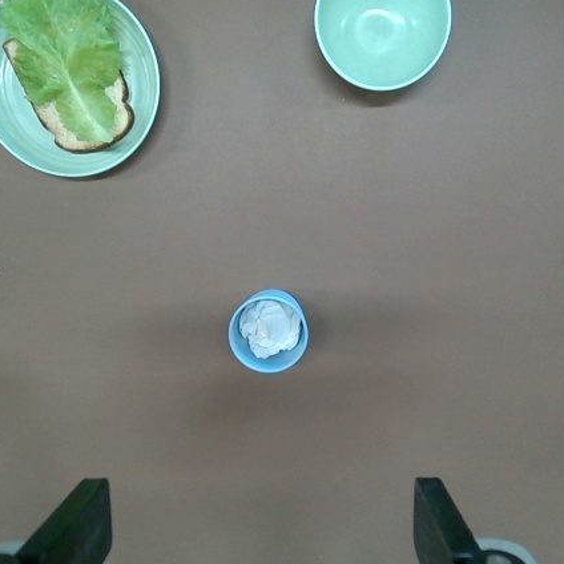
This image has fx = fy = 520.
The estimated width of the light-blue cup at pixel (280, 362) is 3 inches.
